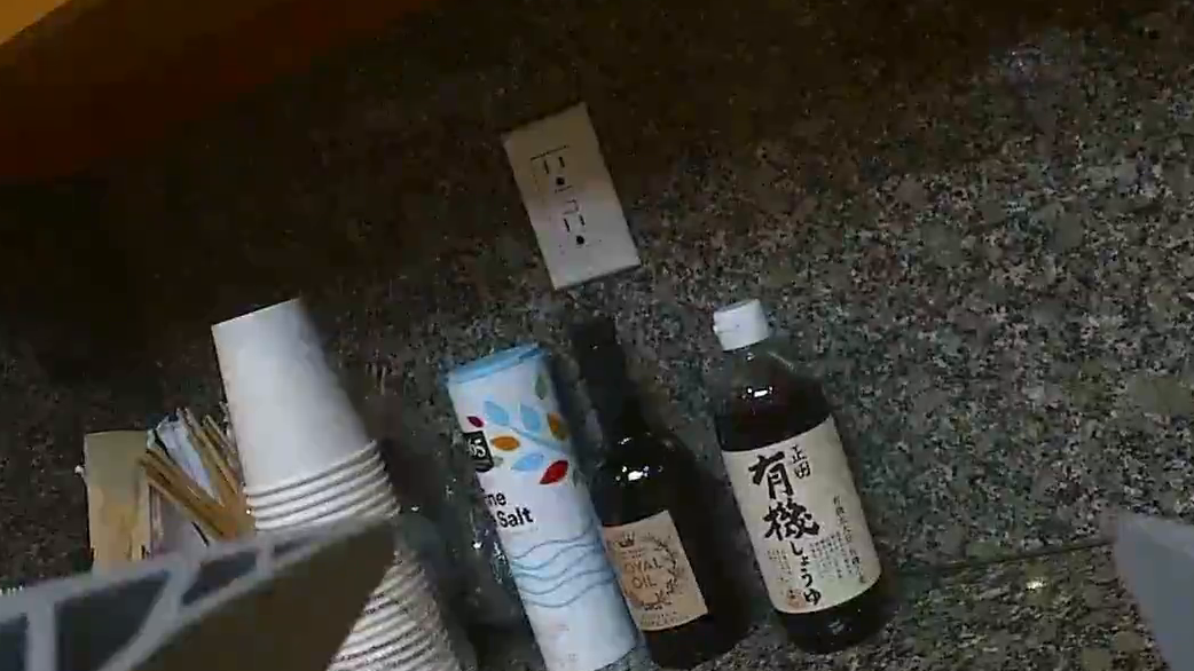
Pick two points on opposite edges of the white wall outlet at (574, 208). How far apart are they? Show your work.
Physical size ≈ 11.1 cm
Endpoints: (542, 119), (598, 276)
Apparent size = √((598 − 542)² + (276 − 119)²) = 167 px
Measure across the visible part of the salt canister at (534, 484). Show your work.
Physical size ≈ 21.2 cm
Endpoints: (488, 356), (600, 666)
Apparent size = √((600 − 488)² + (666 − 356)²) = 330 px
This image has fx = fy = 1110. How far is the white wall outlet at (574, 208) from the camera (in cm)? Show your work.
Distance = focal length × physical size / apparent size = 1110 × 11.1 / 167 = 73.8 cm
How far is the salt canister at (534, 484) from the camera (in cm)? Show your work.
Distance = focal length × physical size / apparent size = 1110 × 21.2 / 330 = 71.3 cm
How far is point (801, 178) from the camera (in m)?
0.678
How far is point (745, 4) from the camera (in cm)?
67.1
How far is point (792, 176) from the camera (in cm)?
68.0
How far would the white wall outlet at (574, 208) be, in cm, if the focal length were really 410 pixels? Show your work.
Distance = focal length × physical size / apparent size = 410 × 11.1 / 167 = 27.3 cm
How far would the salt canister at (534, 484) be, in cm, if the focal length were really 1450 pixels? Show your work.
Distance = focal length × physical size / apparent size = 1450 × 21.2 / 330 = 93.2 cm
